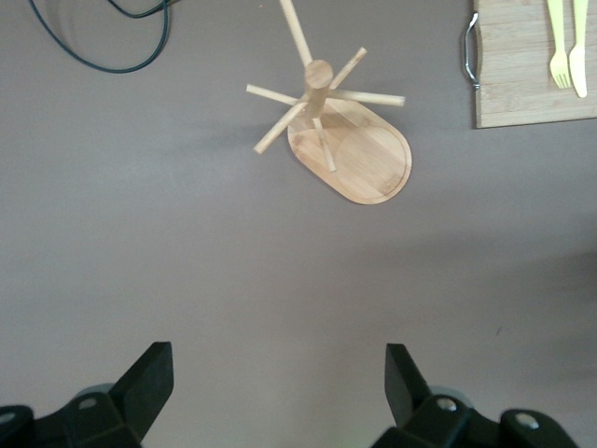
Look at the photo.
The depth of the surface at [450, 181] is 61.1 centimetres.
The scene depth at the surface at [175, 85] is 59.3 centimetres.
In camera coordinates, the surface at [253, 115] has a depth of 59.9 centimetres.
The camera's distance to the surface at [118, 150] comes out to 60.9 centimetres.
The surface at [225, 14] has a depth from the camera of 57.7 centimetres.
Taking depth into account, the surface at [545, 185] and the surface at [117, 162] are 73.0 centimetres apart.
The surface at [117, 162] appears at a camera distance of 61.2 centimetres.
